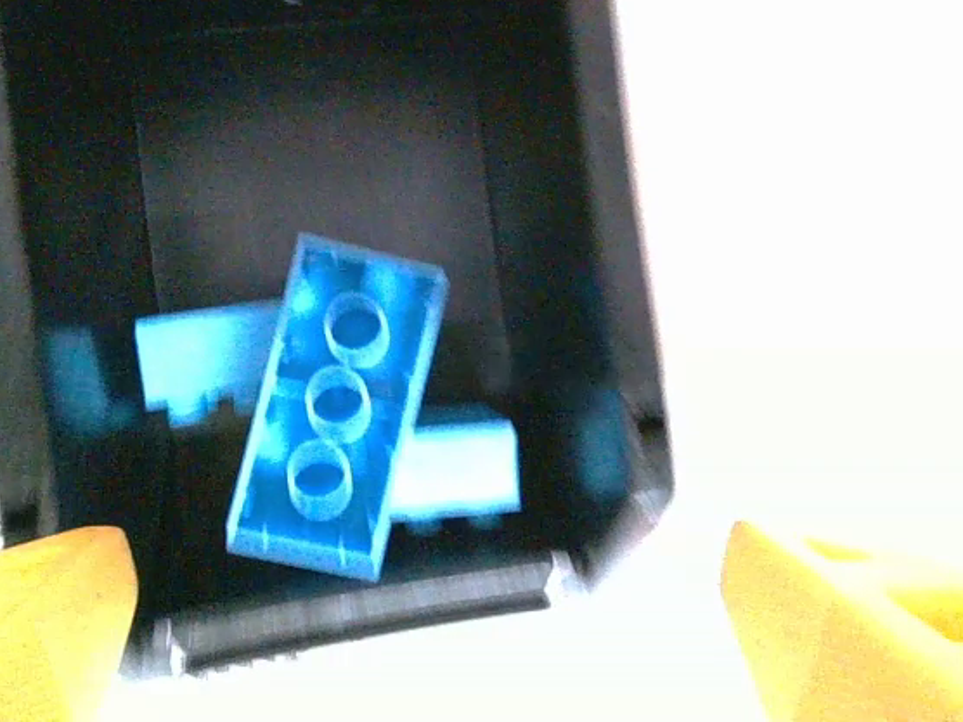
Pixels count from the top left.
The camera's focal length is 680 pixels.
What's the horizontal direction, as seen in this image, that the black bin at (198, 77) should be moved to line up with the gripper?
right
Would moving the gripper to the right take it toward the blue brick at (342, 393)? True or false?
False
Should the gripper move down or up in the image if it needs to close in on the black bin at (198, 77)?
up
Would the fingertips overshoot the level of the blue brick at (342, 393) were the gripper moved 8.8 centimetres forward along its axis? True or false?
True
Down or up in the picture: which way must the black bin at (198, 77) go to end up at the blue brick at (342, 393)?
down
